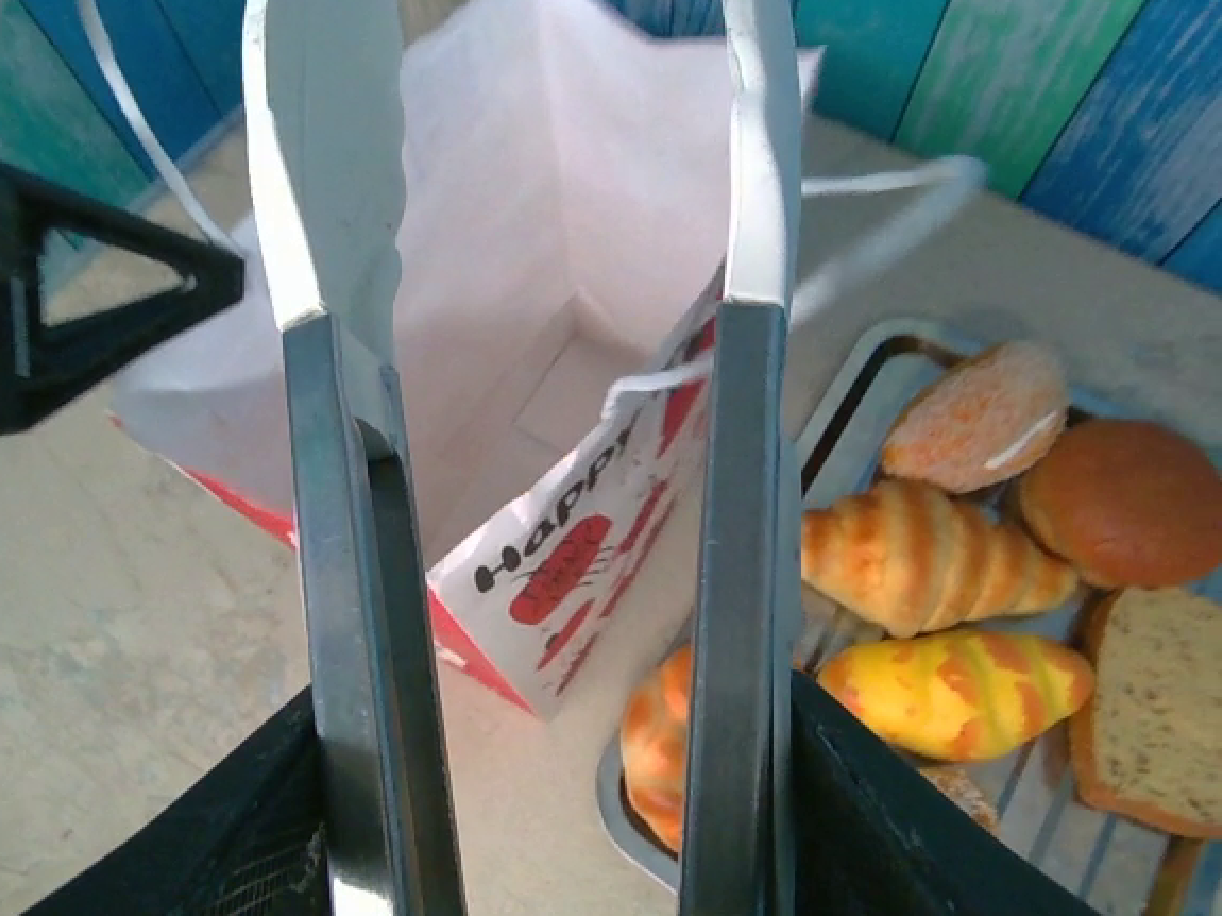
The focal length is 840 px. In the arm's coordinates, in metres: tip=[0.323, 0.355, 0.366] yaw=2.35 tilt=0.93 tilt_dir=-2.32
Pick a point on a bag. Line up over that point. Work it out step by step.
Bag: pixel (562, 234)
Spot straight below the gripper: (612, 803)
Error right in the image: about -0.014 m
Error up in the image: about 0.258 m
Image right, in the arm's axes = (cos(yaw), sin(yaw)) = (cos(2.35), sin(2.35)) = (-0.703, 0.711)
Image up, in the arm's axes = (-sin(yaw), cos(yaw)) = (-0.711, -0.703)
Move = error right * image right + error up * image up = -0.014 * (-0.703, 0.711) + 0.258 * (-0.711, -0.703) = (-0.174, -0.191) m
Target = tip + move = (0.323, 0.355) + (-0.174, -0.191) = (0.149, 0.164) m
Length of the move = sqrt((-0.174)^2 + (-0.191)^2) = 0.258 m
Already lined up (within 0.02 m)? 0.258 >= 0.02, so no
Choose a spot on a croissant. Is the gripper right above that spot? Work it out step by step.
Croissant: pixel (912, 557)
Spot straight below the gripper: (612, 803)
Error right in the image: about 0.151 m
Error up in the image: about 0.108 m
Image right, in the arm's axes = (cos(yaw), sin(yaw)) = (cos(2.35), sin(2.35)) = (-0.703, 0.711)
Image up, in the arm's axes = (-sin(yaw), cos(yaw)) = (-0.711, -0.703)
Move = error right * image right + error up * image up = 0.151 * (-0.703, 0.711) + 0.108 * (-0.711, -0.703) = (-0.183, 0.031) m
Target = tip + move = (0.323, 0.355) + (-0.183, 0.031) = (0.140, 0.386) m
Length of the move = sqrt((-0.183)^2 + 0.031^2) = 0.186 m
Lined up (within 0.02 m)? 0.186 >= 0.02, so no
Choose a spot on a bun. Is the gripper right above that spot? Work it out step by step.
Bun: pixel (1125, 498)
Spot straight below the gripper: (612, 803)
Error right in the image: about 0.266 m
Error up in the image: about 0.138 m
Image right, in the arm's axes = (cos(yaw), sin(yaw)) = (cos(2.35), sin(2.35)) = (-0.703, 0.711)
Image up, in the arm's axes = (-sin(yaw), cos(yaw)) = (-0.711, -0.703)
Move = error right * image right + error up * image up = 0.266 * (-0.703, 0.711) + 0.138 * (-0.711, -0.703) = (-0.285, 0.092) m
Target = tip + move = (0.323, 0.355) + (-0.285, 0.092) = (0.038, 0.447) m
Length of the move = sqrt((-0.285)^2 + 0.092^2) = 0.299 m
Lined up (within 0.02 m)? 0.299 >= 0.02, so no
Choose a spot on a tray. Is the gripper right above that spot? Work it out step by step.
Tray: pixel (1138, 876)
Spot straight below the gripper: (612, 803)
Error right in the image: about 0.244 m
Error up in the image: about -0.033 m
Image right, in the arm's axes = (cos(yaw), sin(yaw)) = (cos(2.35), sin(2.35)) = (-0.703, 0.711)
Image up, in the arm's axes = (-sin(yaw), cos(yaw)) = (-0.711, -0.703)
Move = error right * image right + error up * image up = 0.244 * (-0.703, 0.711) + (-0.033) * (-0.711, -0.703) = (-0.148, 0.197) m
Target = tip + move = (0.323, 0.355) + (-0.148, 0.197) = (0.175, 0.552) m
Length of the move = sqrt((-0.148)^2 + 0.197^2) = 0.246 m
Lined up (within 0.02 m)? 0.246 >= 0.02, so no
